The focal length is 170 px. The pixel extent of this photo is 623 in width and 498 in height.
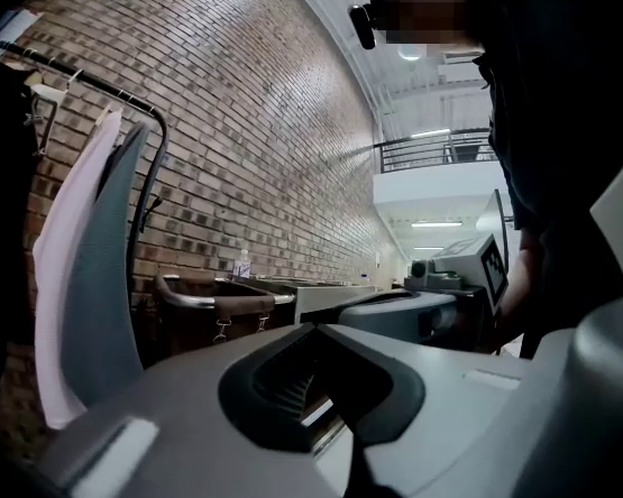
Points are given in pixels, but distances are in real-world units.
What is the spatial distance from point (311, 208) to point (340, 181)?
2.398 feet

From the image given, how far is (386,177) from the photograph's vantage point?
292.6 cm

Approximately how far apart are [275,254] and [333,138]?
154.6 cm

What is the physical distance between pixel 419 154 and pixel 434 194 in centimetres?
111.2

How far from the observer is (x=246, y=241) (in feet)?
2.827

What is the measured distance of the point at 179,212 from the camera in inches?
22.84

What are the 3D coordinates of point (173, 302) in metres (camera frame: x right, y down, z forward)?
(-0.265, 0.104, 0.268)

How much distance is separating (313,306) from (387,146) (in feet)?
13.096

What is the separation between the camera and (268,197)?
984 millimetres

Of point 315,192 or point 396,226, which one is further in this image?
point 396,226

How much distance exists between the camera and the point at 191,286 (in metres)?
0.598

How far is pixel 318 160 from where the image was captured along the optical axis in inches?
56.61

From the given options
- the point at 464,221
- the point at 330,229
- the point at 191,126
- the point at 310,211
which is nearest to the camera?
the point at 191,126

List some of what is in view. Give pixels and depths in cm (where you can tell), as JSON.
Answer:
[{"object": "brown bin", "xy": [219, 312], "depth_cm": 30.4}, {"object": "bottle", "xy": [244, 265], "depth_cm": 75.4}, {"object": "pink garment", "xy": [62, 296]}, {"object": "brick wall", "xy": [259, 150], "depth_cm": 90.6}, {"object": "rack", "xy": [102, 88]}, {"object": "person", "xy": [573, 128]}]

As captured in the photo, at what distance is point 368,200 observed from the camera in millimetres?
2746

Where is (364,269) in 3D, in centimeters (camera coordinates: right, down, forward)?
(82.4, 32.8, 257.3)

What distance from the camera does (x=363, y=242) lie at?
8.192 feet

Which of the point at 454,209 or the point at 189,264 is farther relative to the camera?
the point at 454,209
